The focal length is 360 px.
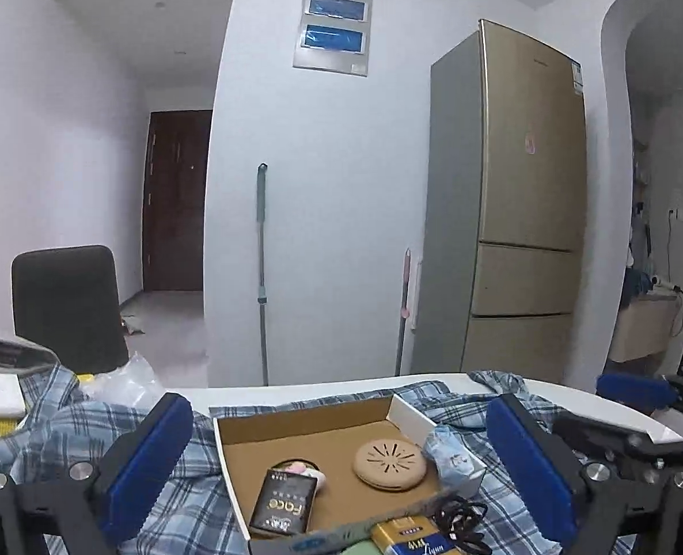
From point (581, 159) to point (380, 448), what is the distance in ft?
4.42

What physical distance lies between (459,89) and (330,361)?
1286 millimetres

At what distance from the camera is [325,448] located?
386 mm

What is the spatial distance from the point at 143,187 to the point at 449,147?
11.840 ft

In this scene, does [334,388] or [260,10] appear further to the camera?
[260,10]

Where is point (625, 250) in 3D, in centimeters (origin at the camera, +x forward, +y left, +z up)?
(133.8, -140.6, 15.5)

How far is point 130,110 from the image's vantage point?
2.88 meters

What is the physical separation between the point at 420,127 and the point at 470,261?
2.333 feet

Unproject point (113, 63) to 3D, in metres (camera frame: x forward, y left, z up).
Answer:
(2.221, 2.010, 1.935)

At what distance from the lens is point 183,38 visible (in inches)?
88.40

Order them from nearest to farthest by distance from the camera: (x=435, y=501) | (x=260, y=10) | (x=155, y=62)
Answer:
(x=435, y=501) → (x=260, y=10) → (x=155, y=62)

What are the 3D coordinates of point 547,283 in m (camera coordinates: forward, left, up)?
(1.173, -0.777, -0.015)

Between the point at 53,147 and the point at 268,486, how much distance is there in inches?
100.60

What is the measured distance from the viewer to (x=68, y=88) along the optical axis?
1660 millimetres

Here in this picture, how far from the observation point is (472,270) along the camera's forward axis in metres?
1.14

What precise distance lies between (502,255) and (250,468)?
3.443 ft

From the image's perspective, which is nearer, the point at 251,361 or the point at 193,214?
the point at 251,361

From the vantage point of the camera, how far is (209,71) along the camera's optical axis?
3.09 meters

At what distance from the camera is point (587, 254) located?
1390 millimetres

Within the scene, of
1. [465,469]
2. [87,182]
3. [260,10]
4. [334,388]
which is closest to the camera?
[465,469]

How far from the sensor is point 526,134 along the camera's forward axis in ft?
3.43

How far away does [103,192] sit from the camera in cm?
259.3

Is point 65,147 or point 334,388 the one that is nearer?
point 334,388
